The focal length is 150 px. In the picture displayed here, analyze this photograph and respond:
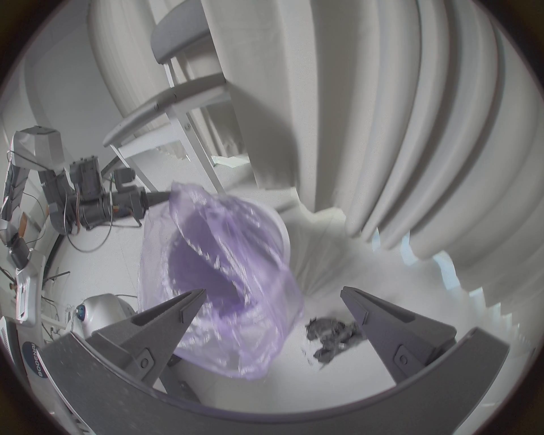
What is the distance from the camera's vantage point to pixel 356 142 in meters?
0.271

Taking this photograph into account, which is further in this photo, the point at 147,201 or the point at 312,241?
the point at 312,241

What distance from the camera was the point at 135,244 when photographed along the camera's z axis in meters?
0.568

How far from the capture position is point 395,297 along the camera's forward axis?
1.007 ft

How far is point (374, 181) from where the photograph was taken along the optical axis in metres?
0.255

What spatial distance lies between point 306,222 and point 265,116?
358 mm

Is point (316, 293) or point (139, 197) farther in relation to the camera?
point (316, 293)

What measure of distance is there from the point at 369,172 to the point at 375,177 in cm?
1.6

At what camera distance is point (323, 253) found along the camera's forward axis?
433mm

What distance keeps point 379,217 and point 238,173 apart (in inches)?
25.01

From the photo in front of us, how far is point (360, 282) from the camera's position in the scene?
14.22 inches

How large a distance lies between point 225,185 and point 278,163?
0.316 m

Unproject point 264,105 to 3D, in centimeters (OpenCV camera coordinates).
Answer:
(-1.6, -29.8, 32.8)

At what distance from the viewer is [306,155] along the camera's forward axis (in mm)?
339

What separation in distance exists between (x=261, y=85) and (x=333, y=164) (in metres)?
0.267

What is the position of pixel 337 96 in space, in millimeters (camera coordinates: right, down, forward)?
(122, -224, 205)

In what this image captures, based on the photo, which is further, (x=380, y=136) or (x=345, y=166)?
(x=345, y=166)

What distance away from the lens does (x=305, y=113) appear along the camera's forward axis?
0.266 metres

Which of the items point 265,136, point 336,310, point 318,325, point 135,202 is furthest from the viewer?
point 265,136

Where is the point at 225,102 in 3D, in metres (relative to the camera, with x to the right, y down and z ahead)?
(-0.198, -0.513, 0.530)

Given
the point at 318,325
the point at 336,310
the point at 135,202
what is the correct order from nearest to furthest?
the point at 135,202 < the point at 318,325 < the point at 336,310

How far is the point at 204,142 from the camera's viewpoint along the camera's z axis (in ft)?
2.420

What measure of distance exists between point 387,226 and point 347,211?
5.10 inches
